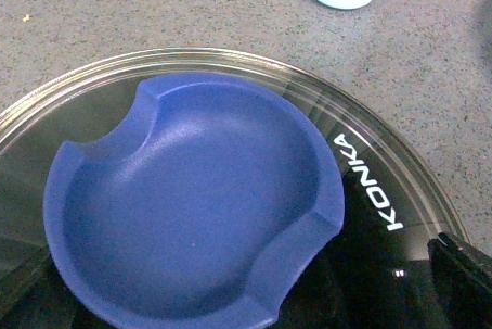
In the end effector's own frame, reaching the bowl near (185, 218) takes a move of 15 mm to the left, 12 mm up and 5 mm back.
